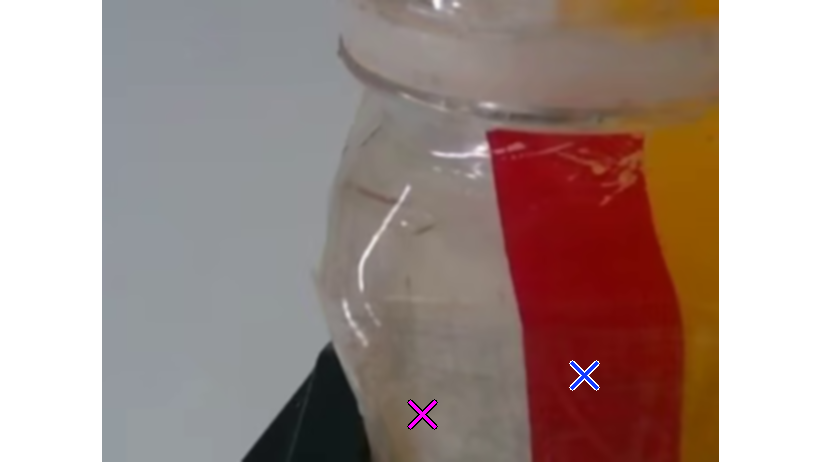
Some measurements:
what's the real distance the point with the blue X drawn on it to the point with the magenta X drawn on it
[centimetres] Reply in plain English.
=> About 1.5 cm.
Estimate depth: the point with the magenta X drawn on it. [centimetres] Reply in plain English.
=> About 6.1 cm.
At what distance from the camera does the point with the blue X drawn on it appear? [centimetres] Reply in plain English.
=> About 5.5 cm from the camera.
